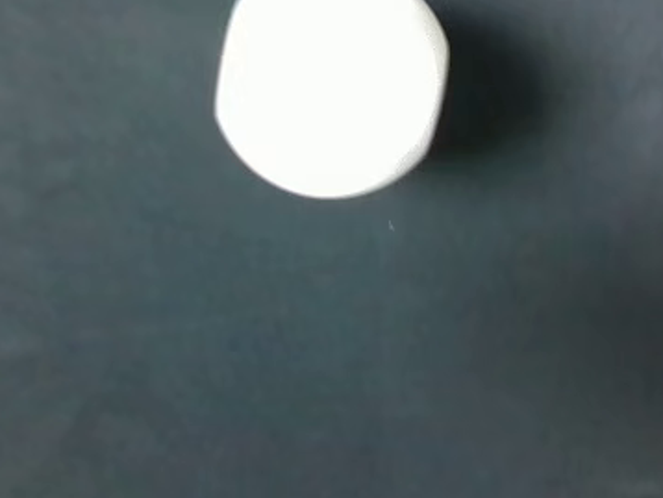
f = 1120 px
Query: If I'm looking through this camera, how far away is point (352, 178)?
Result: around 23.7 centimeters
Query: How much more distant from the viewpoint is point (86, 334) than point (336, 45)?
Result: around 12.7 centimeters
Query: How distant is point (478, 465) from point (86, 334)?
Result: around 13.7 centimeters
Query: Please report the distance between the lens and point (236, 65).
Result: around 23.8 centimeters
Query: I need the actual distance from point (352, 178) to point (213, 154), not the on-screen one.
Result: around 12.4 centimeters
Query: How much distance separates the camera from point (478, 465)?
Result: around 37.9 centimeters
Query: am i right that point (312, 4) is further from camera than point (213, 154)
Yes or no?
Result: no
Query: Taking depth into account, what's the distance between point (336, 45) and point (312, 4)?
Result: around 1.0 centimeters
